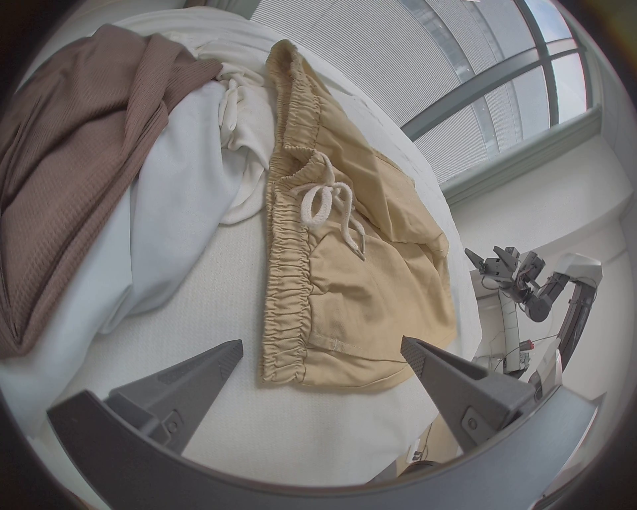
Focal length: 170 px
Query: Where along the depth axis is the point at <188, 274>, counting from the camera?
Result: 8.8 centimetres
Query: Is the point at <195, 129> less than 7 centimetres from the camera? Return a boolean.
Result: false
Query: Distance, the point at <167, 282> to the point at <460, 328>?
Result: 63.8 centimetres
Query: which one is more distant the point at <219, 165> or the point at <167, 282>
Result: the point at <219, 165>
